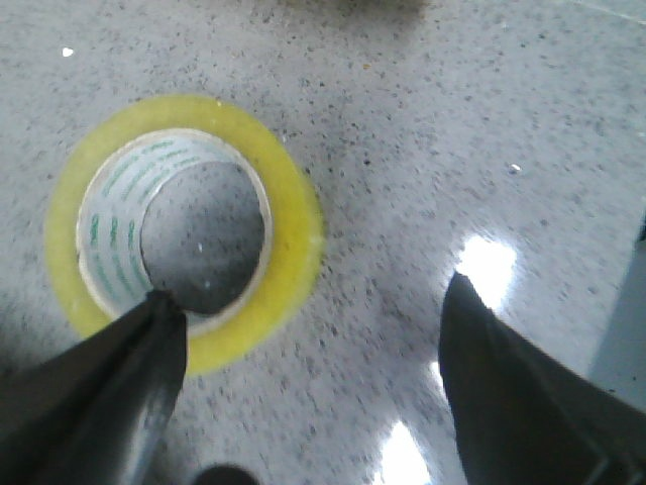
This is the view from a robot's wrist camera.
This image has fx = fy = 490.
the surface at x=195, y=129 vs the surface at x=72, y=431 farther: The surface at x=195, y=129.
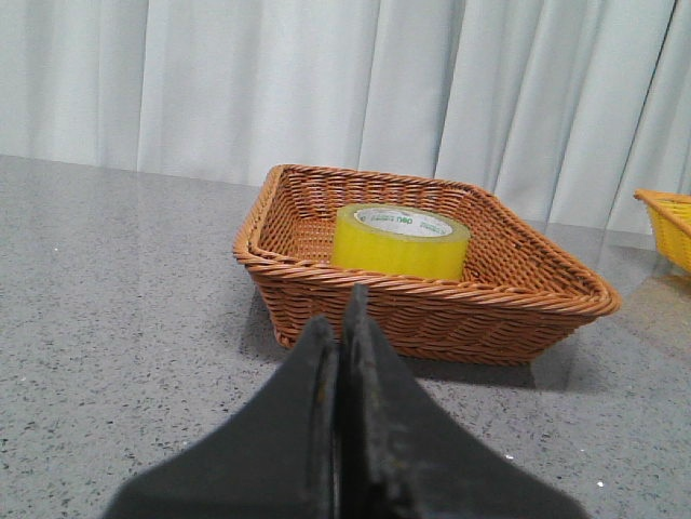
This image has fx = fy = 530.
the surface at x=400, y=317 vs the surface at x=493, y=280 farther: The surface at x=493, y=280.
